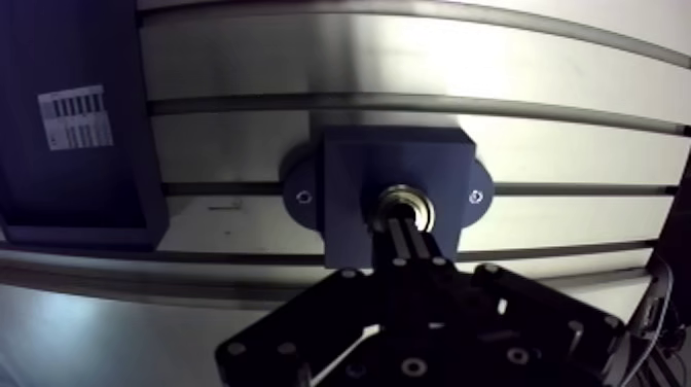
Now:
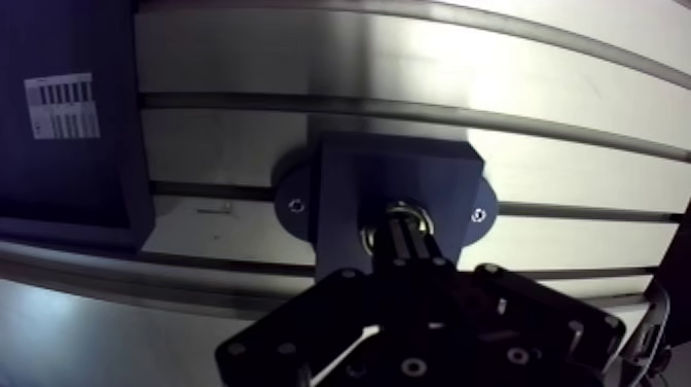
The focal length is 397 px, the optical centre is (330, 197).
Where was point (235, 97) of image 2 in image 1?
[239, 99]
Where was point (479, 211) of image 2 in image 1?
[476, 193]
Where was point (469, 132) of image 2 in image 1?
[460, 118]
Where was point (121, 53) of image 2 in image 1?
[130, 64]
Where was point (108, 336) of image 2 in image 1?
[128, 336]
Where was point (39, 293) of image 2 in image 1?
[60, 298]
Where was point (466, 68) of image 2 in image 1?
[452, 58]
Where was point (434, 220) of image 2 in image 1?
[434, 203]
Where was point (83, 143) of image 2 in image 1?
[98, 151]
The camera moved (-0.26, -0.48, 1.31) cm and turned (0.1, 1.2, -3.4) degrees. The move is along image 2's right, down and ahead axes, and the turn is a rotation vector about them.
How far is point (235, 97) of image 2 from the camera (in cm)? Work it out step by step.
In image 1: (239, 99)
Lens distortion: small
With the camera's turn undone = (239, 99) rotated by (-0.1, -1.2, 3.4) degrees = (236, 94)
Disparity in y = 94 - 97 = -3 px, too small to triangulate
Depth by eye: about 18.7 cm
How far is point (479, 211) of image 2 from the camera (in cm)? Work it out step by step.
In image 1: (476, 193)
Lens distortion: too large to triangulate
Depth by eye: about 20.2 cm
